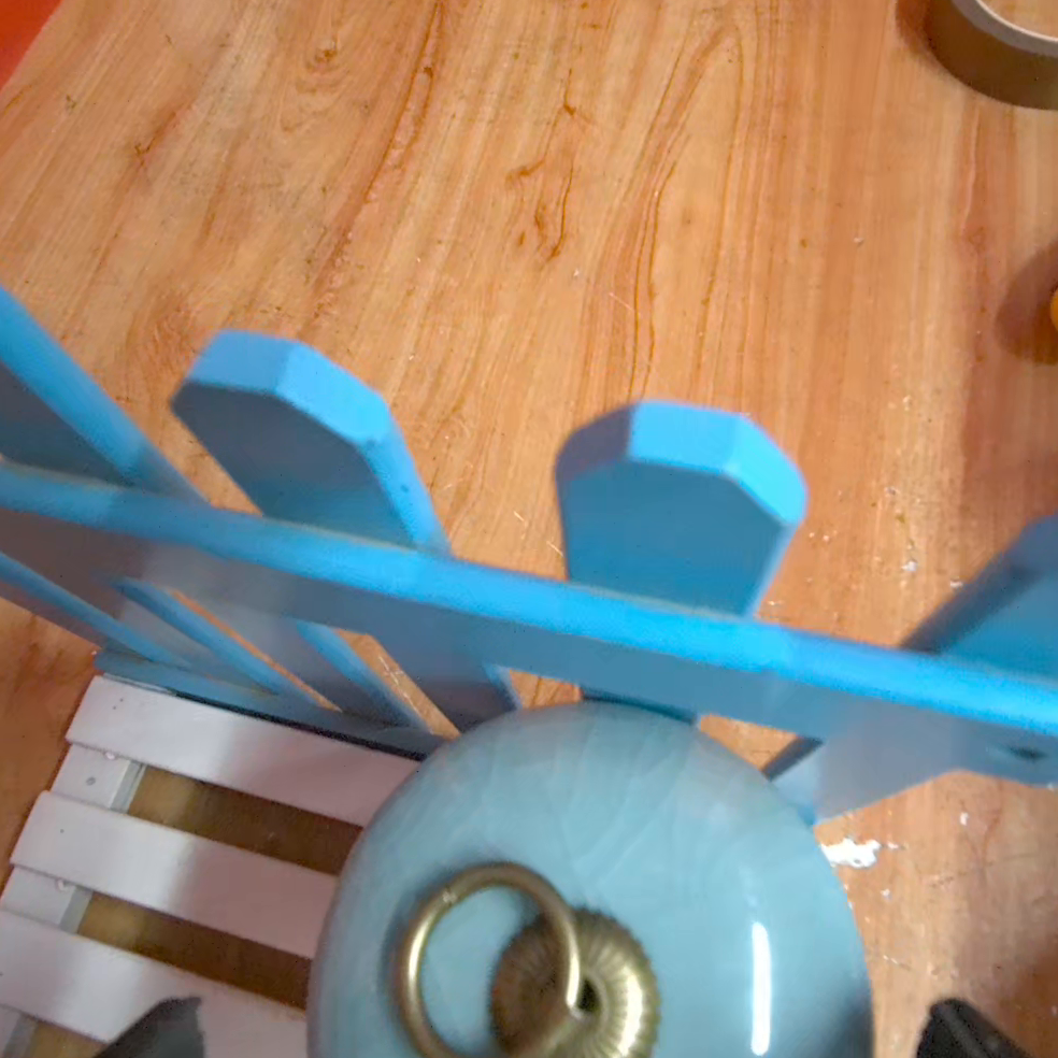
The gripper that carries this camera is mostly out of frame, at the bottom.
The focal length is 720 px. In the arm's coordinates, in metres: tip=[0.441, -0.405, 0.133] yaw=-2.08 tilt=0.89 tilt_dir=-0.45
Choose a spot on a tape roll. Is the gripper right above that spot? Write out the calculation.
Tape roll: pixel (1028, 68)
Going straight down, the gripper lands at: (550, 1031)
Gap right in the picture ≈ 0.192 m
Gap up in the picture ≈ 0.321 m
Picture right, in the arm's axes = (cos(yaw), sin(yaw)) = (cos(-2.08), sin(-2.08)) = (-0.487, -0.873)
Picture up, in the arm's axes = (-sin(yaw), cos(yaw)) = (0.873, -0.487)
Move = gap right × picture right + gap up × picture up = 0.192 × (-0.487, -0.873) + 0.321 × (0.873, -0.487) = (0.187, -0.324) m
Target = tip + move = (0.441, -0.405) + (0.187, -0.324) = (0.628, -0.729) m
Length of the move = √(0.187² + (-0.324)²) = 0.374 m
Lined up (within 0.02 m)? 0.374 ≥ 0.02, so no
